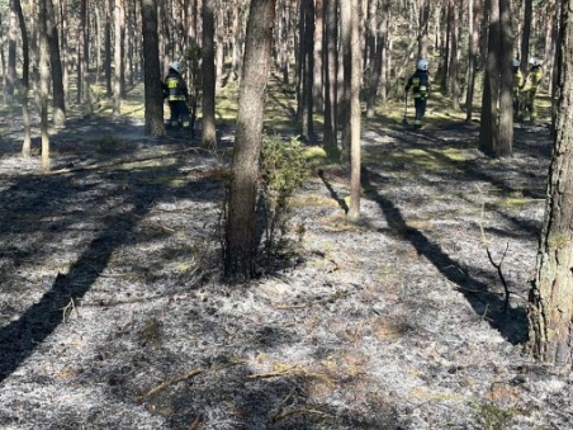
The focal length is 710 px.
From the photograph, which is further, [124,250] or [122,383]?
[124,250]

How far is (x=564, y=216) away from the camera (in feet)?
17.4

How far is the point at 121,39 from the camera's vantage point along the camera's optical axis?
24269 mm

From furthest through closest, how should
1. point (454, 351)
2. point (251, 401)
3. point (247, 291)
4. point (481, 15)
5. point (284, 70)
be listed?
point (284, 70) > point (481, 15) > point (247, 291) > point (454, 351) > point (251, 401)

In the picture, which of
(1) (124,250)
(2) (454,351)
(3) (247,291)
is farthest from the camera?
(1) (124,250)

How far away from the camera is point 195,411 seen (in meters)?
4.60

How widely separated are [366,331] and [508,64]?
10.3m

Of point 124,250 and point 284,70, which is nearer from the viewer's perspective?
point 124,250

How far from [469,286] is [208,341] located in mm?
2957

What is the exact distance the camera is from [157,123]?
61.1 feet

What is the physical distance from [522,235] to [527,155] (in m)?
7.22

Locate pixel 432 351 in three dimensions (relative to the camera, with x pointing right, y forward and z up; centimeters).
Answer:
(115, 571, -108)

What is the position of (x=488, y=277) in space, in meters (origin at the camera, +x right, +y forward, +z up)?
(2.12, 7.63, -0.65)

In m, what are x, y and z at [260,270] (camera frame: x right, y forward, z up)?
(-0.27, 7.28, -0.57)

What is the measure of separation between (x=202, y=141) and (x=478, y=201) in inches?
291

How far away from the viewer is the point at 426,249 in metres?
8.68

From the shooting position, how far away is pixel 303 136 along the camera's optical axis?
724 inches

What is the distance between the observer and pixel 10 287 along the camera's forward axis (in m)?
7.01

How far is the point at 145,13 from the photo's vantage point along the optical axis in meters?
17.5

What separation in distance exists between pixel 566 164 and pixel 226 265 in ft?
10.6

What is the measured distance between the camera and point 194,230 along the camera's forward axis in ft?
30.4

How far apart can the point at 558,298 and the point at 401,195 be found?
6.64m

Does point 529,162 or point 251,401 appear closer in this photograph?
point 251,401
